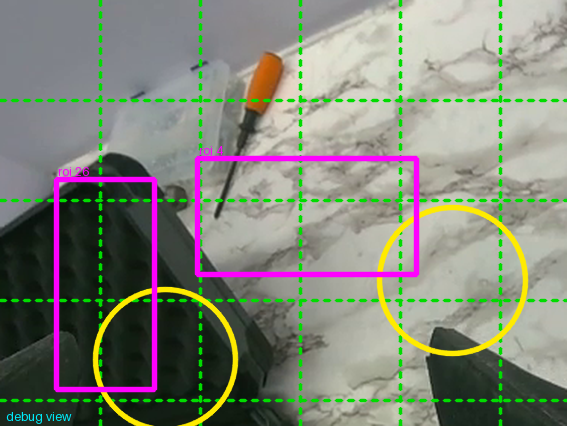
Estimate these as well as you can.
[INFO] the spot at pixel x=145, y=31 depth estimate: 68.0 cm
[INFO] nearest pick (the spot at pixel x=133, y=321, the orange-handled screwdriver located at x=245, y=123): the spot at pixel x=133, y=321
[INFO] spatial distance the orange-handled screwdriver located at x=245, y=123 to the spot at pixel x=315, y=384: 30.3 cm
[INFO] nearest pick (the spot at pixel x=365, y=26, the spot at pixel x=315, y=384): the spot at pixel x=315, y=384
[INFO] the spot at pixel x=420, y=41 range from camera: 55.5 cm
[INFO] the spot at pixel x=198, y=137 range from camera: 67.0 cm
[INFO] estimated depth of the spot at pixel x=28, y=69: 75.3 cm
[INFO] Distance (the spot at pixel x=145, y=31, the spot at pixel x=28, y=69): 18.1 cm
